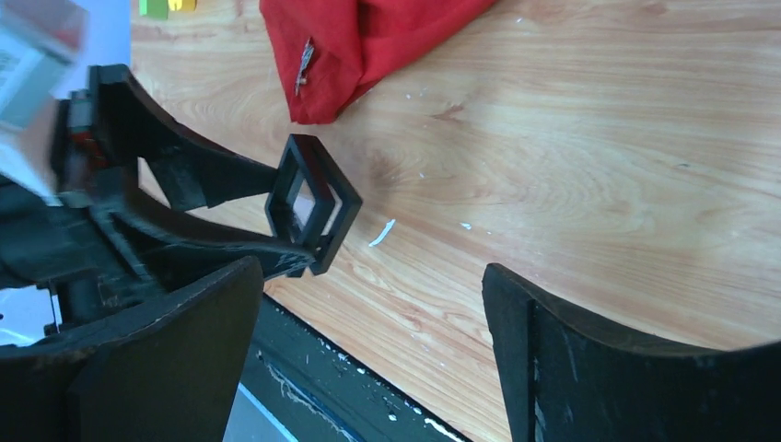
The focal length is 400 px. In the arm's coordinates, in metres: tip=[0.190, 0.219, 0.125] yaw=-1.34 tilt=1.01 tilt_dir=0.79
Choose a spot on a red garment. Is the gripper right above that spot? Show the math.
Red garment: pixel (369, 34)
Where the gripper would land: (500, 236)
Offset right in the picture ≈ -0.087 m
Offset up in the picture ≈ 0.133 m
Picture right, in the arm's axes = (cos(yaw), sin(yaw)) = (cos(-1.34), sin(-1.34)) = (0.229, -0.973)
Picture up, in the arm's axes = (-sin(yaw), cos(yaw)) = (0.973, 0.229)
Move = offset right × picture right + offset up × picture up = -0.087 × (0.229, -0.973) + 0.133 × (0.973, 0.229) = (0.109, 0.115) m
Goal = tip + move = (0.190, 0.219) + (0.109, 0.115) = (0.299, 0.334) m
Distance to move = √(0.109² + 0.115²) = 0.158 m
Lined up (within 0.02 m)? 0.158 ≥ 0.02, so no
